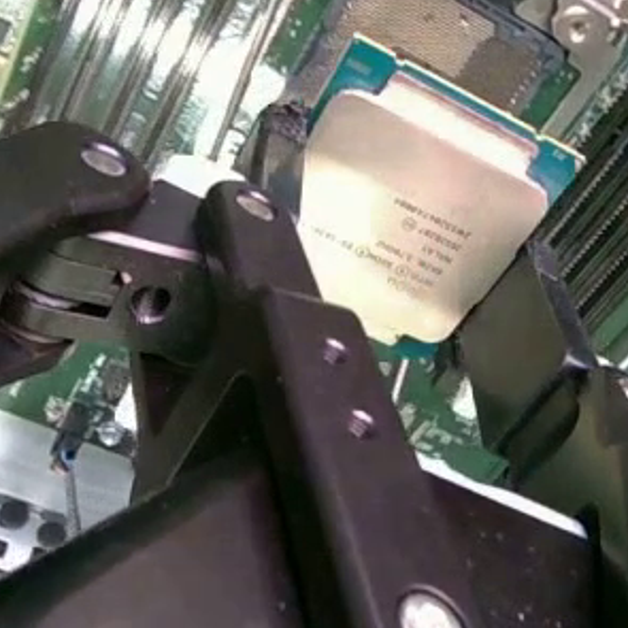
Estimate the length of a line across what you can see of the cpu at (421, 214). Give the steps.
True span: about 4.3 cm
Opposite edges: (304, 147), (507, 263)
Span in pixels = sqrt((507 - 304)^2 + (263 - 147)^2) = 234 px
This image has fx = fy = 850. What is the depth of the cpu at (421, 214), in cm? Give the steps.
Distance from the camera = focal length * true span / span in pixels = 850 * 4.3 / 234 = 15.6 cm
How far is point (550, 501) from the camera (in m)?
0.112
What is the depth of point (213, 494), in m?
0.072
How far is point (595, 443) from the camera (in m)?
0.110
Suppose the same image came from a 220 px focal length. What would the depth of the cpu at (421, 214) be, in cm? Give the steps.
Distance from the camera = focal length * true span / span in pixels = 220 * 4.3 / 234 = 4.0 cm
